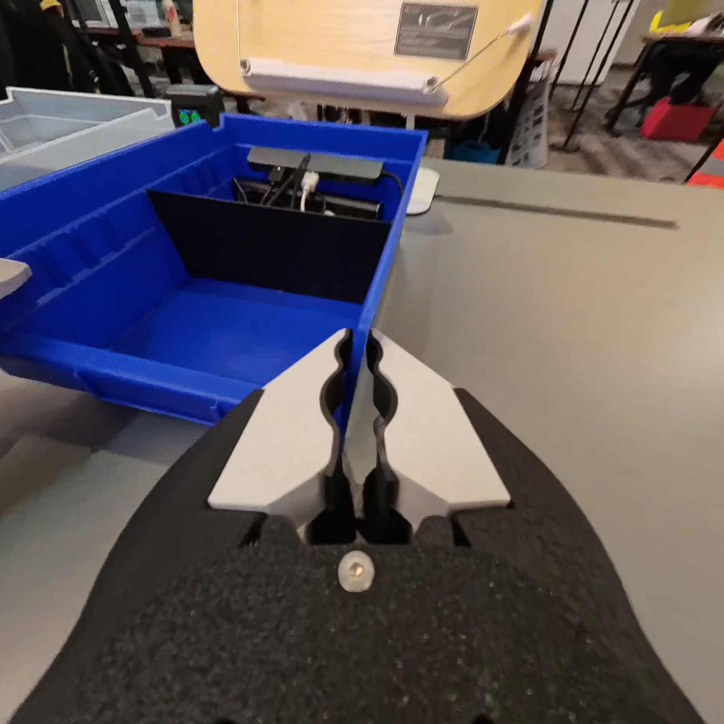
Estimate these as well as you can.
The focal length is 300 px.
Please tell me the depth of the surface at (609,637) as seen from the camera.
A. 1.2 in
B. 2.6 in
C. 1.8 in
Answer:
C
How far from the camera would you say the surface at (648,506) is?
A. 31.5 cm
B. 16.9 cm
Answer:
B
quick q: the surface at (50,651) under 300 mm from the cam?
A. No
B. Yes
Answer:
B
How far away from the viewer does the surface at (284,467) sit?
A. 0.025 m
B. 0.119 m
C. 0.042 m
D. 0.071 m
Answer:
D
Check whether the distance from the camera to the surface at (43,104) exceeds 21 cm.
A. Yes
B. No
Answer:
A
